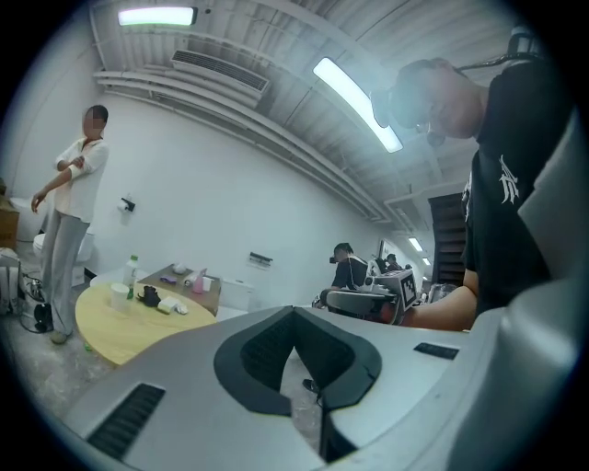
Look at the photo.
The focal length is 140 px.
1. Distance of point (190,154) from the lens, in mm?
about 1346 millimeters
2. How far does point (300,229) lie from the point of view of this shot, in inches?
about 81.6 inches
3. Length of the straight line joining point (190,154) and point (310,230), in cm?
about 199.5 centimeters
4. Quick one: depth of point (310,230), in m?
about 2.162 meters
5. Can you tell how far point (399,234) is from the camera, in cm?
about 318.4 centimeters
